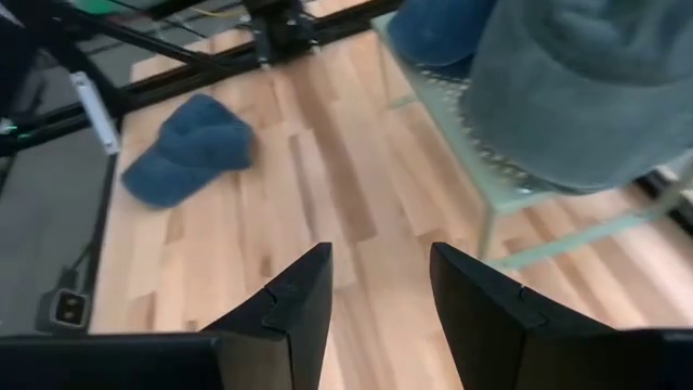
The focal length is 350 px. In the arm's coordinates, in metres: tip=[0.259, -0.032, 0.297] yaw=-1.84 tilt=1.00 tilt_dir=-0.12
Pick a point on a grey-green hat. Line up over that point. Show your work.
Grey-green hat: pixel (586, 88)
Spot straight below the gripper: (431, 388)
Gap right in the image ≈ 0.137 m
Gap up in the image ≈ 0.157 m
Image right, in the arm's axes = (cos(yaw), sin(yaw)) = (cos(-1.84), sin(-1.84)) = (-0.266, -0.964)
Image up, in the arm's axes = (-sin(yaw), cos(yaw)) = (0.964, -0.266)
Move = gap right × image right + gap up × image up = 0.137 × (-0.266, -0.964) + 0.157 × (0.964, -0.266) = (0.115, -0.174) m
Goal = tip + move = (0.259, -0.032) + (0.115, -0.174) = (0.374, -0.206) m
Length of the move = √(0.115² + (-0.174)²) = 0.209 m
Lined up before the move (within 0.02 m)? 0.209 ≥ 0.02, so no
